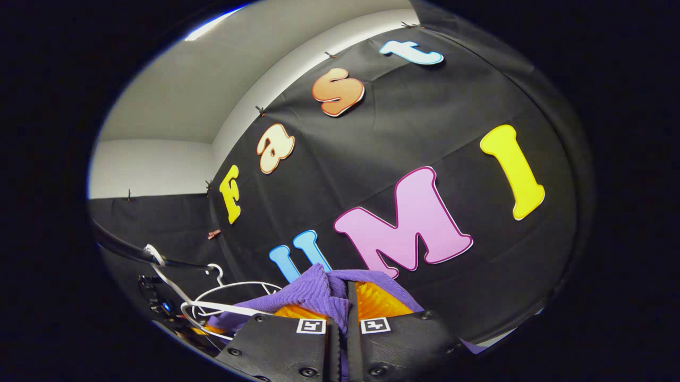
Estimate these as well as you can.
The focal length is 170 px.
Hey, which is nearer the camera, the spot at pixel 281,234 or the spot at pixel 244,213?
The spot at pixel 281,234
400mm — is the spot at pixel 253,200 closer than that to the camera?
Nope
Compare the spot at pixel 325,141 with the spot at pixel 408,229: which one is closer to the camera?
The spot at pixel 408,229
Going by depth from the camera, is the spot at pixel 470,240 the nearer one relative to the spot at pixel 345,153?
Yep
